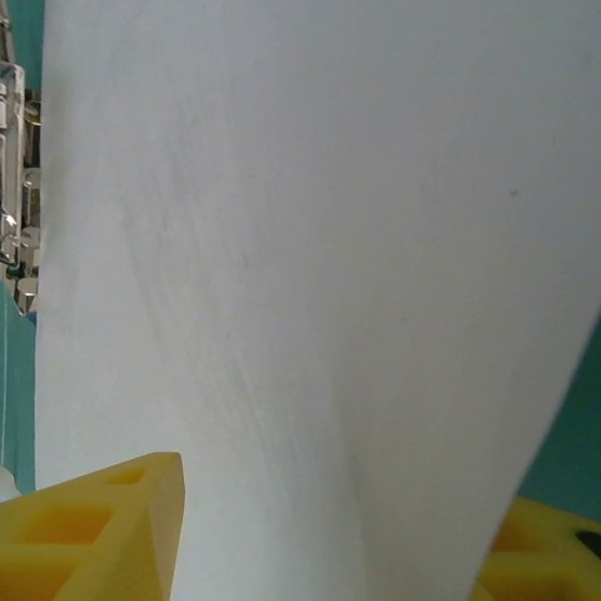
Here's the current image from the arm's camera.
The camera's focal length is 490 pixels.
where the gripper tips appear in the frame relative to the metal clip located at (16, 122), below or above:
Below
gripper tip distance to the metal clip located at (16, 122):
14.7 cm
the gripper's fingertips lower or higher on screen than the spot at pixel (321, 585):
Higher
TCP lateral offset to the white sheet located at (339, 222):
Right by 1.7 cm
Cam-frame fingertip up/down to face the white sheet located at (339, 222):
Up
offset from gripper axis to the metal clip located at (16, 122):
Left by 8.8 cm; up by 5.2 cm
